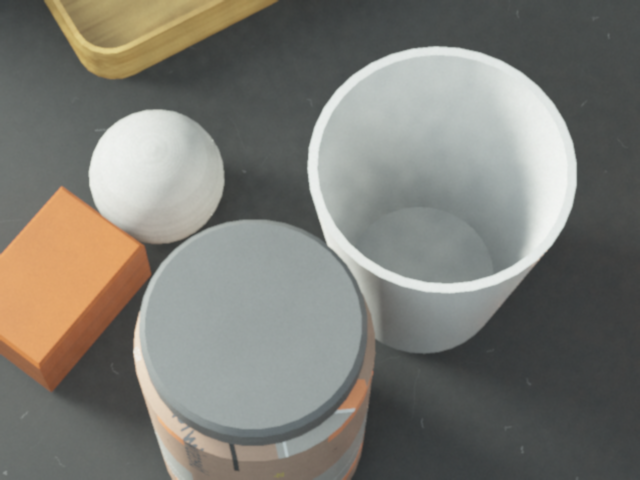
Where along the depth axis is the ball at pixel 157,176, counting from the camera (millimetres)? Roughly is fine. 624
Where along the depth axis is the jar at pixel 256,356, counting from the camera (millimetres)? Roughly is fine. 512
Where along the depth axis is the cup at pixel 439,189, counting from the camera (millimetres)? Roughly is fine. 657
